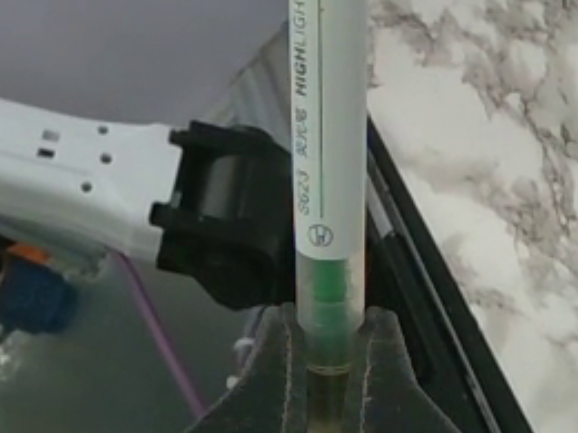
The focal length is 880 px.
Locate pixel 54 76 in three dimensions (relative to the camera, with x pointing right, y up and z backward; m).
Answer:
(-0.195, 0.118, -0.756)

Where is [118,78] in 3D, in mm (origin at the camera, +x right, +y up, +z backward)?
(-145, 119, -770)

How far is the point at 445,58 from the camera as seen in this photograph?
0.59 m

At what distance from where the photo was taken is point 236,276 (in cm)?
48.0

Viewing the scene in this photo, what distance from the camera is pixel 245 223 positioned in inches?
18.16

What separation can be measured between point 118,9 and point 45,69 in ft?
0.27

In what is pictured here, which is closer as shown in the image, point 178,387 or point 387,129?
point 387,129

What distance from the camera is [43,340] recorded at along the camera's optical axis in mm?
870

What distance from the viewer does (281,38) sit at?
0.77 m

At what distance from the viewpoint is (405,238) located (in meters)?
0.55

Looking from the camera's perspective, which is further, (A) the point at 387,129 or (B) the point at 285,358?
(A) the point at 387,129

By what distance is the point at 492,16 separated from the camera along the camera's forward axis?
0.57 metres

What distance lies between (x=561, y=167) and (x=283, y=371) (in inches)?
15.59

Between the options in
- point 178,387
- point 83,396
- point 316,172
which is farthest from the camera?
point 83,396

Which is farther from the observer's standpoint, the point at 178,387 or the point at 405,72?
the point at 178,387

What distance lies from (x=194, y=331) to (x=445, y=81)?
10.70 inches

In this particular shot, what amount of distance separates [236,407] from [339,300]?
0.03m

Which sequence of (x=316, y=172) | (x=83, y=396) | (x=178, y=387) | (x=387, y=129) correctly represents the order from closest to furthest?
(x=316, y=172), (x=387, y=129), (x=178, y=387), (x=83, y=396)

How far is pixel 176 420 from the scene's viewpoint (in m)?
0.65

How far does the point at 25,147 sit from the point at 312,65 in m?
0.37

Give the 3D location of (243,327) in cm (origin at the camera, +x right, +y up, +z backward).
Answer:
(-3.1, -8.0, -63.5)

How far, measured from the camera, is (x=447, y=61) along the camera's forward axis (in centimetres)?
58.5

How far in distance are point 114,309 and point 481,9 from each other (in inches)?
16.32
